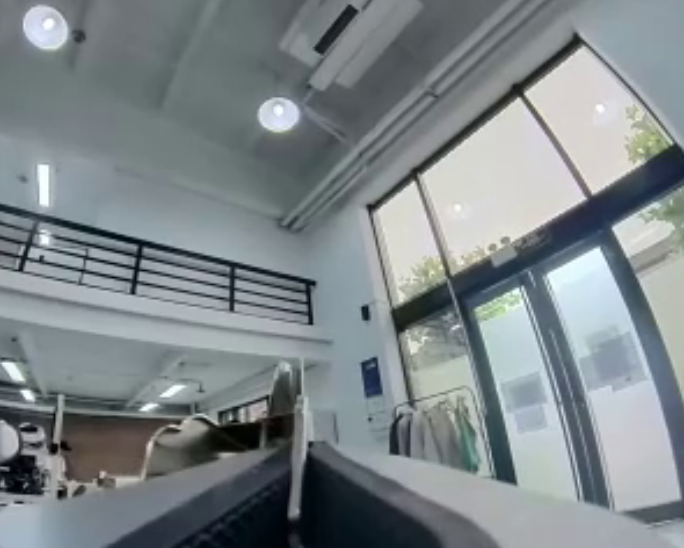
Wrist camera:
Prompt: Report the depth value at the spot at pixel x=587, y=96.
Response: Maybe 313 cm.

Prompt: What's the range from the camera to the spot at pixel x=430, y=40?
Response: The depth is 438 cm.

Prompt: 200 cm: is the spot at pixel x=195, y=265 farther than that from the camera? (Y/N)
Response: Y.

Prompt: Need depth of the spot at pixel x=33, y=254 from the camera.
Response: 321 cm.

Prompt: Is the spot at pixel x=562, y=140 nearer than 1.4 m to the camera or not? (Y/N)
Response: N.

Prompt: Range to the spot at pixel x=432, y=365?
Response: About 409 cm.

